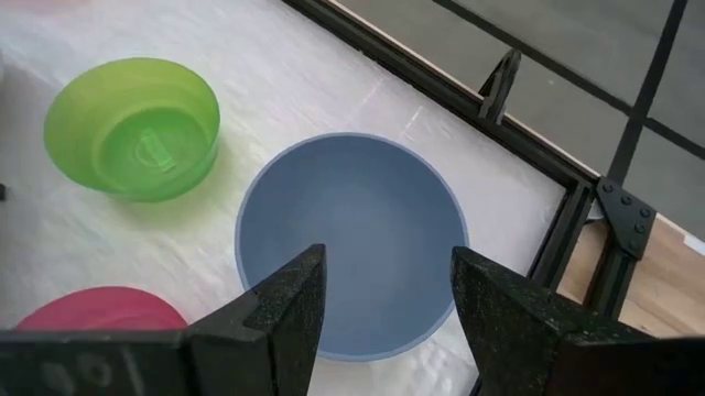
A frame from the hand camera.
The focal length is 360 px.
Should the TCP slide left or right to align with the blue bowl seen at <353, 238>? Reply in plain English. The lateral correction needed for the blue bowl seen at <353, 238> is to the left.
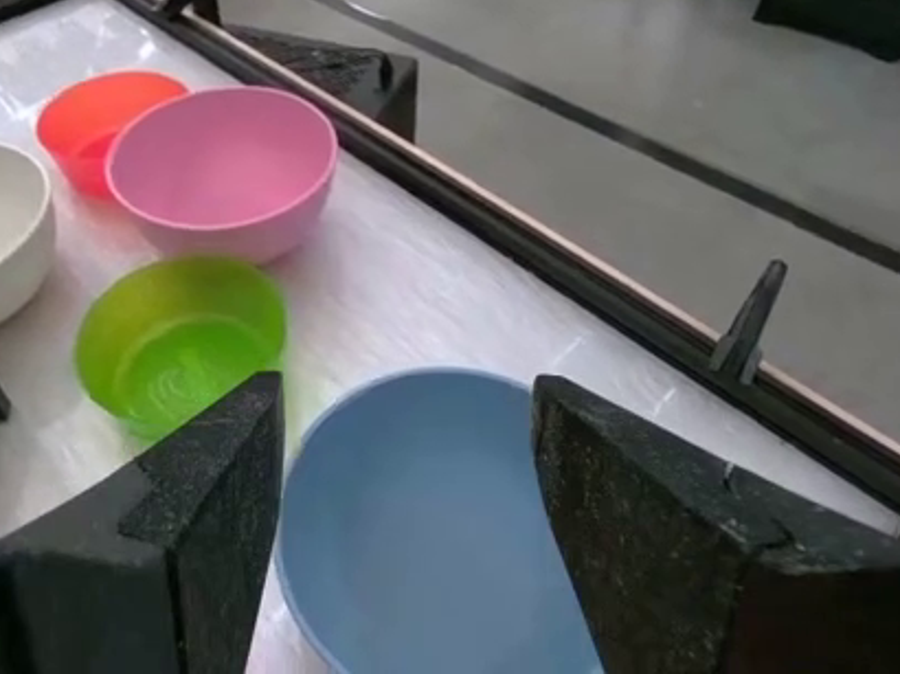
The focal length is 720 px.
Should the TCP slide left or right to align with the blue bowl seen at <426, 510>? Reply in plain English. The lateral correction needed for the blue bowl seen at <426, 510> is to the right.
